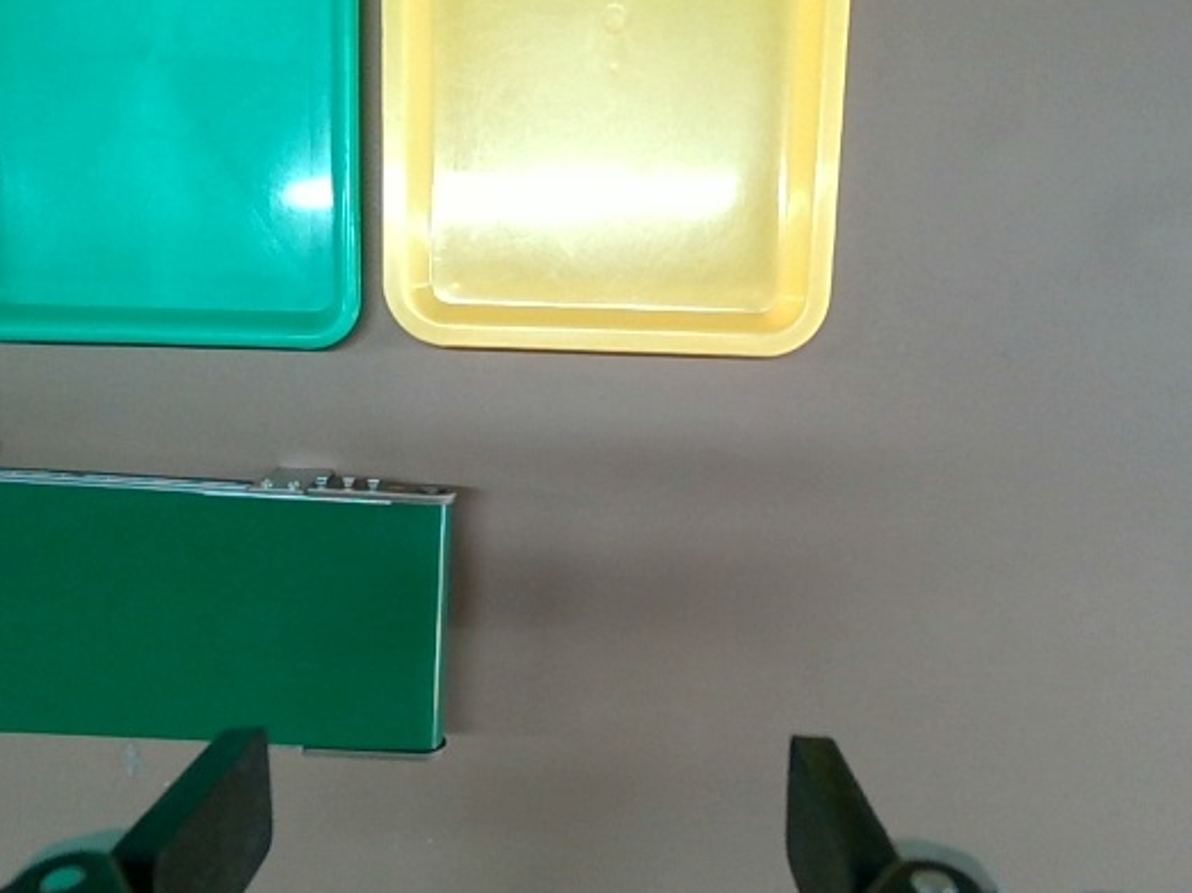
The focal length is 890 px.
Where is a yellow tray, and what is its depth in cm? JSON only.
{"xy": [613, 71], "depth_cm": 52.7}
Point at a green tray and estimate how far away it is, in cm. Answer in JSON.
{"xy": [135, 53], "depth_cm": 51.9}
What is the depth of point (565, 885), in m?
0.605
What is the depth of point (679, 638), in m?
0.581
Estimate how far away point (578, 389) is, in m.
0.555
